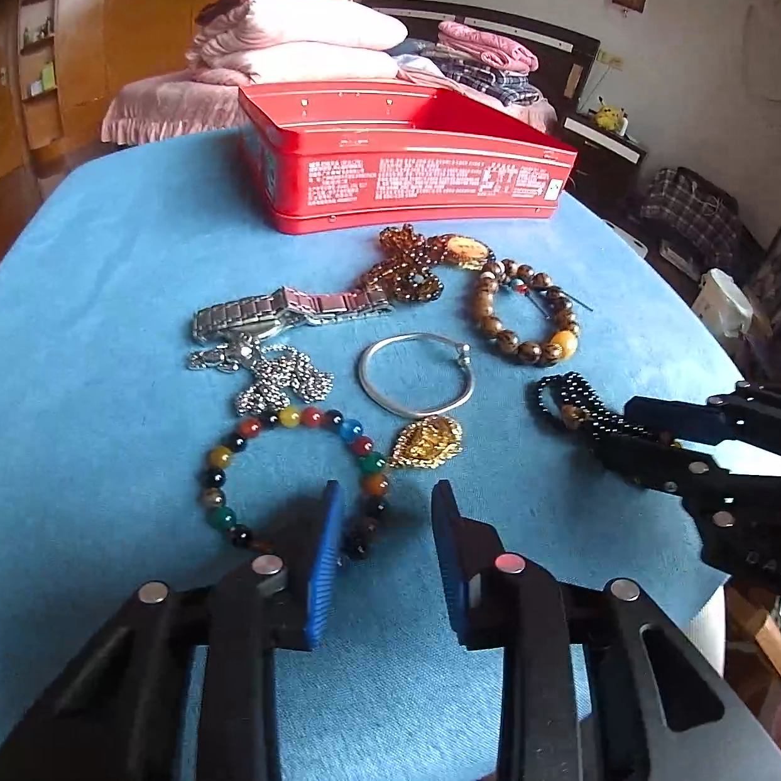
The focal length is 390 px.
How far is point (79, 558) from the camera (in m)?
0.09
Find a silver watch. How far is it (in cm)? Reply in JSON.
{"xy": [286, 313], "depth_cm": 16.9}
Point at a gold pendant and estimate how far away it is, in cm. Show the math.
Pixel: (428, 442)
Edges: (394, 442), (462, 442)
Size in pixels = 462 - 394 = 68 px
Physical size: about 2.5 cm
Depth = focal length * physical size / size in pixels = 390 * 2.5 / 68 = 14.3 cm
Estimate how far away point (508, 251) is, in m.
0.24
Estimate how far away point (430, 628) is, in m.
0.10
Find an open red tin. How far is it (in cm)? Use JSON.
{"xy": [406, 171], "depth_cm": 21.3}
